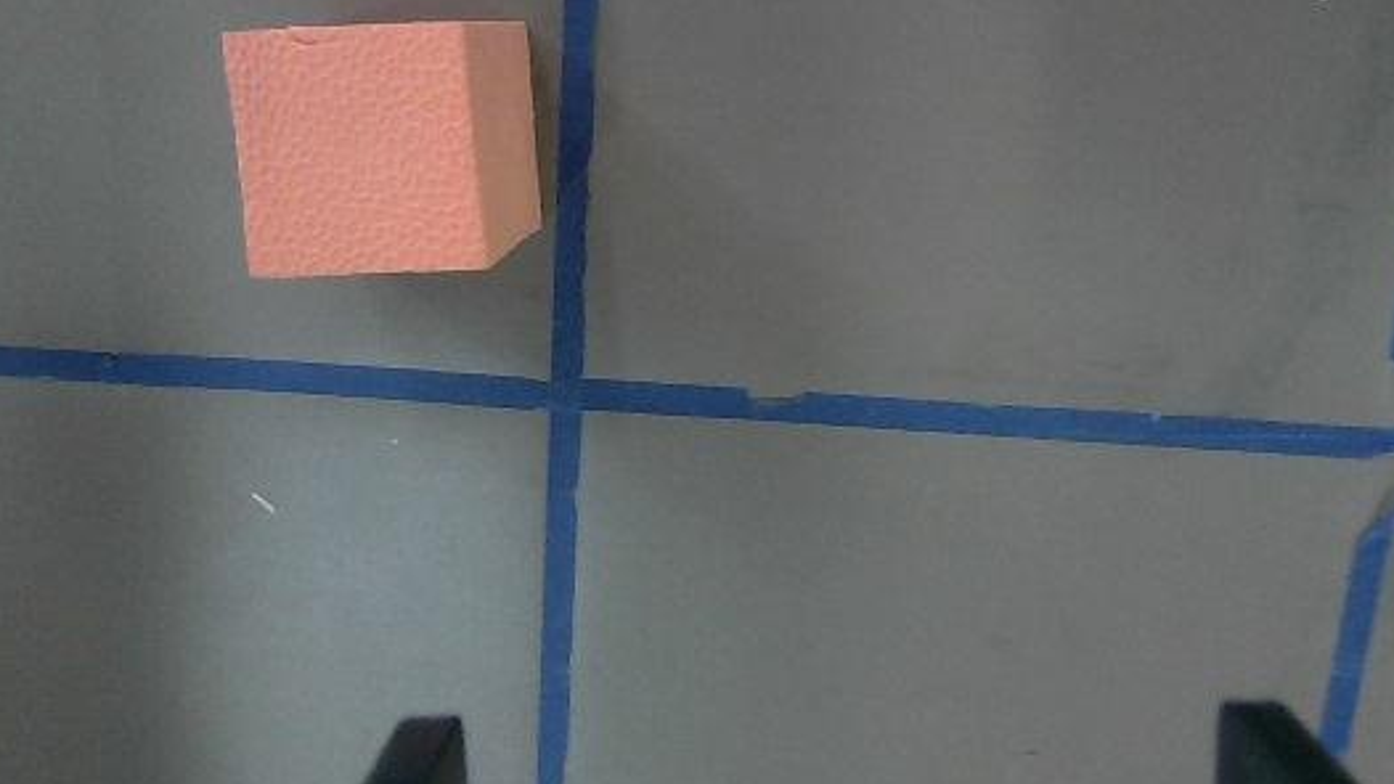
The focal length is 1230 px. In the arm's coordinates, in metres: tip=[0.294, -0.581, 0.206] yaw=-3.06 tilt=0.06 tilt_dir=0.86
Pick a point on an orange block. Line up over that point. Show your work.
Orange block: at (385, 136)
Spot straight below the gripper: (815, 388)
Gap right in the picture ≈ -0.101 m
Gap up in the picture ≈ 0.078 m
Picture right, in the arm's axes = (cos(yaw), sin(yaw)) = (cos(-3.06), sin(-3.06)) = (-0.997, -0.082)
Picture up, in the arm's axes = (-sin(yaw), cos(yaw)) = (0.082, -0.997)
Move = gap right × picture right + gap up × picture up = -0.101 × (-0.997, -0.082) + 0.078 × (0.082, -0.997) = (0.107, -0.069) m
Goal = tip + move = (0.294, -0.581) + (0.107, -0.069) = (0.401, -0.650) m
Distance to move = √(0.107² + (-0.069)²) = 0.127 m
Lined up before the move (within 0.02 m)? 0.127 ≥ 0.02, so no
